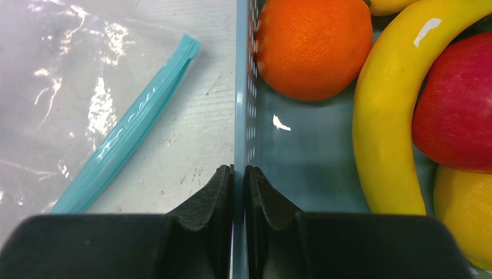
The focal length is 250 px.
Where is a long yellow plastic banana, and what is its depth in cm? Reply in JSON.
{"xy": [419, 33], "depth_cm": 12.5}
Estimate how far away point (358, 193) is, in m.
0.199
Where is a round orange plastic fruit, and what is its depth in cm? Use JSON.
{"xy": [313, 36], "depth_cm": 13.4}
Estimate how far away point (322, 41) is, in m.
0.135
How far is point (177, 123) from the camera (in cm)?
21.8
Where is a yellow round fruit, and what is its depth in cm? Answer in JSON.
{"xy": [462, 187], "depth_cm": 15.5}
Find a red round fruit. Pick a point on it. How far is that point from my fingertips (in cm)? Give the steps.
Where the fingertips would meet: pixel (239, 170), depth ≈ 14.9 cm
Red round fruit: pixel (451, 123), depth ≈ 12.2 cm
Forward = object depth − fingertip depth = 12.2 − 14.9 = -2.7 cm
Right of the fingertips ≈ 10.5 cm
Down from the fingertips ≈ -2.6 cm
Straight-line distance = √(forward² + right² + down²) = √((-2.7)² + 10.5² + (-2.6)²) = 11.1 cm
